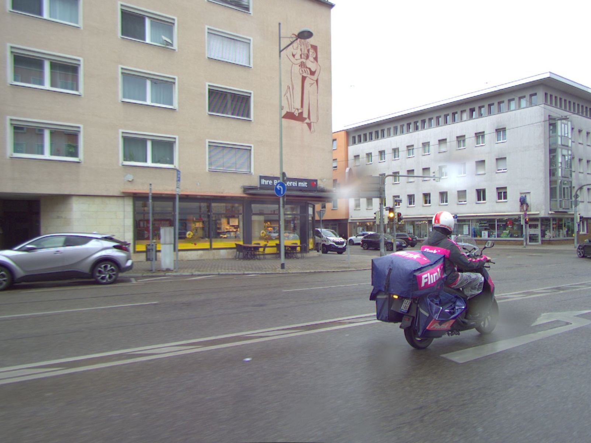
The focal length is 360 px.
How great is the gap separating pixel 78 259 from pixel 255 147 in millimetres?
11469

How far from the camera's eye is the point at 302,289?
9056 mm

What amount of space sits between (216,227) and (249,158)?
551 centimetres

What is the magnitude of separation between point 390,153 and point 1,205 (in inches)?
1608

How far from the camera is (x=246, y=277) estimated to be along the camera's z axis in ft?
39.2

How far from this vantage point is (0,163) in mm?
14064

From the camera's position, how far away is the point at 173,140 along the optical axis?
57.8ft

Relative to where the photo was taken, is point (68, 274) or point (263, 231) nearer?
point (68, 274)

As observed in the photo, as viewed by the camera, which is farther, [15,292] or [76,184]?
[76,184]

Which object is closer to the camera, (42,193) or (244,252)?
(42,193)

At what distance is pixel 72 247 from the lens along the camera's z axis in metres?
10.4

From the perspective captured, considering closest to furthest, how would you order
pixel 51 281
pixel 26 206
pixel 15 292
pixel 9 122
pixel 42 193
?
pixel 15 292 → pixel 51 281 → pixel 9 122 → pixel 42 193 → pixel 26 206

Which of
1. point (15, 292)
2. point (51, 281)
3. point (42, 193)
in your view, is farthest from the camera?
point (42, 193)

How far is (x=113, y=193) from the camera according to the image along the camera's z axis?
16191 millimetres

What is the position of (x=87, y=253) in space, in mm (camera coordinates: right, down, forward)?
(-6126, 888, 10544)

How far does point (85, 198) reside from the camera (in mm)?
15646

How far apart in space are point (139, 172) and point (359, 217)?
3746cm

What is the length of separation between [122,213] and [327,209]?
1572 inches

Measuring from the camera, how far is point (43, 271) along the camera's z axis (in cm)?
1003

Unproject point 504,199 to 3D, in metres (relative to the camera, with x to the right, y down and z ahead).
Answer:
(21.43, -2.18, 37.92)

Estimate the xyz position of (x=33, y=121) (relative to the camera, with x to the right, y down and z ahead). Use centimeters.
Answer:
(-1078, -394, 1471)

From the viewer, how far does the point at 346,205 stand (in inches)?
2047

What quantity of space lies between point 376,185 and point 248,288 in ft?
55.9
